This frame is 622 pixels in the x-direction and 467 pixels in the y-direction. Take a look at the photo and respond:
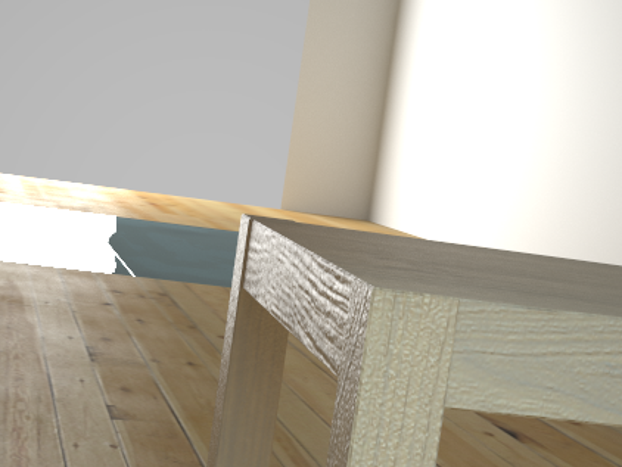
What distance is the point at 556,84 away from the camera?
22.2ft

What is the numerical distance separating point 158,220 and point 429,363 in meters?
6.18

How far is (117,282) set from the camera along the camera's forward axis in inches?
156

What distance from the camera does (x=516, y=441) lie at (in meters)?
2.49

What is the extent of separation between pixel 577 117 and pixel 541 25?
0.75 m

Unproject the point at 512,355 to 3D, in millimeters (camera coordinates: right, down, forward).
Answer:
(89, 54, 597)

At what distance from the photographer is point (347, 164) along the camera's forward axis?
9.52m

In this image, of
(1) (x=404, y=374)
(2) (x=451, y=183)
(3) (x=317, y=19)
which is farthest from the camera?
(3) (x=317, y=19)

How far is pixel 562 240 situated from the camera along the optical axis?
649cm

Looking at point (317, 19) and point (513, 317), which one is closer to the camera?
point (513, 317)

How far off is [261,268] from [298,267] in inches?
4.7

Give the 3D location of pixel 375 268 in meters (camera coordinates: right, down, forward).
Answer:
(0.03, 0.02, 0.67)

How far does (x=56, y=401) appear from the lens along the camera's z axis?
2227 millimetres

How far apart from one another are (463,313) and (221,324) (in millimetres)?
2832

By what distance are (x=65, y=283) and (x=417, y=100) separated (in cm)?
538

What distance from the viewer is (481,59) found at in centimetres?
780

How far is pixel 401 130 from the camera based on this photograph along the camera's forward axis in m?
9.08

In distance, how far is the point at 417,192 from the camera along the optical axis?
8.61m

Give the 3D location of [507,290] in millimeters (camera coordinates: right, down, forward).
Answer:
(97, 28, 659)

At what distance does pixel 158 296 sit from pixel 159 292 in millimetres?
103

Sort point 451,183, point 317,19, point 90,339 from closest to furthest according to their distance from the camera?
point 90,339, point 451,183, point 317,19

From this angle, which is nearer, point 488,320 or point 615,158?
point 488,320

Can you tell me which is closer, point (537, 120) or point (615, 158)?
point (615, 158)
